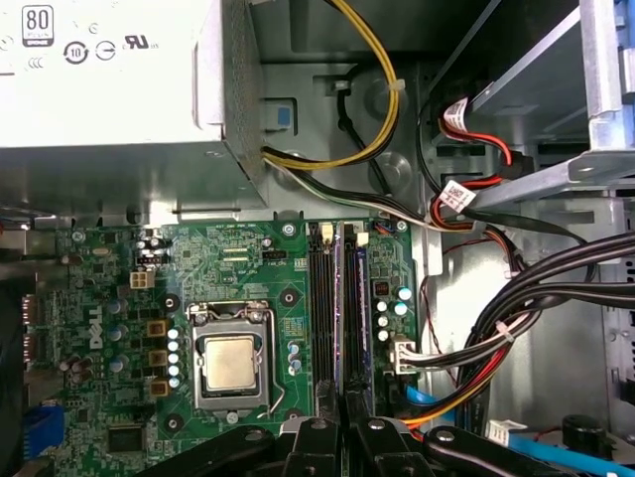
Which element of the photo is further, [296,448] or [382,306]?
[382,306]

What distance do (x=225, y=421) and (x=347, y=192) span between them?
164 millimetres

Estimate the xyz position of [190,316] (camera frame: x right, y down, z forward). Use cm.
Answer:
(-7.9, 4.5, 24.4)

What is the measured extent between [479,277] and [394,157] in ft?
0.34

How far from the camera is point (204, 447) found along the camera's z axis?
94 mm

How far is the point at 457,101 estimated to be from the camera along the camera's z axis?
0.660ft

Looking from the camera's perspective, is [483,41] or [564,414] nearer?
[483,41]

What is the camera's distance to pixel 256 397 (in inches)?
9.54

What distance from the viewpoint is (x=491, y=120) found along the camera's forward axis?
214 mm

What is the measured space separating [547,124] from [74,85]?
0.769 ft

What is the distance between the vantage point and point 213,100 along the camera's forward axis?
0.11 metres

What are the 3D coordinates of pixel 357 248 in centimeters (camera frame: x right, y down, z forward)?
(2.5, 0.3, 23.9)

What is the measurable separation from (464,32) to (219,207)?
0.18m

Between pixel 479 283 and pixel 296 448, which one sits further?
pixel 479 283

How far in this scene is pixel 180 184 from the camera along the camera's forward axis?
170mm

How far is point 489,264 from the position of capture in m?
0.27

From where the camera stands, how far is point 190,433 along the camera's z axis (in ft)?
0.80

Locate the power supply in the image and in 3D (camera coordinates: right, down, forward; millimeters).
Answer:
(109, 70), at (-58, -49, 110)
